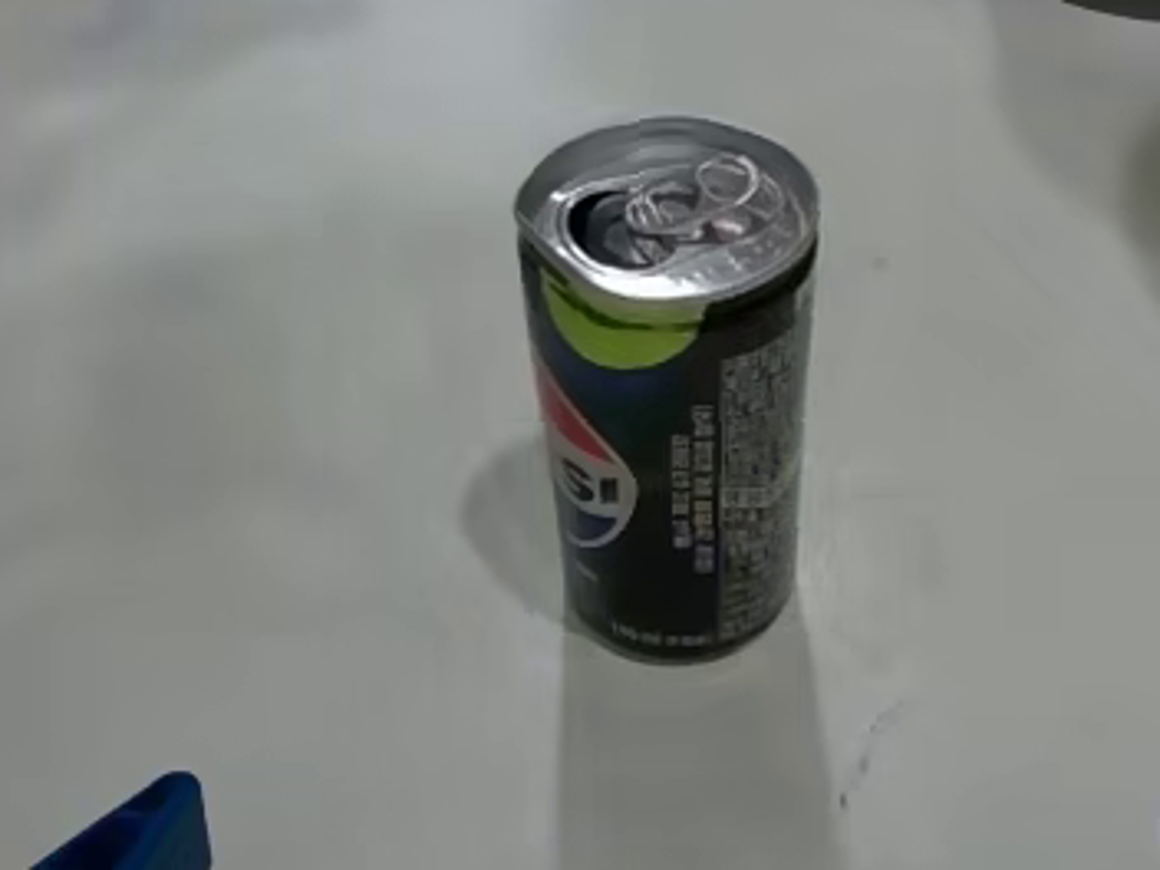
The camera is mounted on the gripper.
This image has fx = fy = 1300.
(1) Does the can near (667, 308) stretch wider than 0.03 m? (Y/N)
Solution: Y
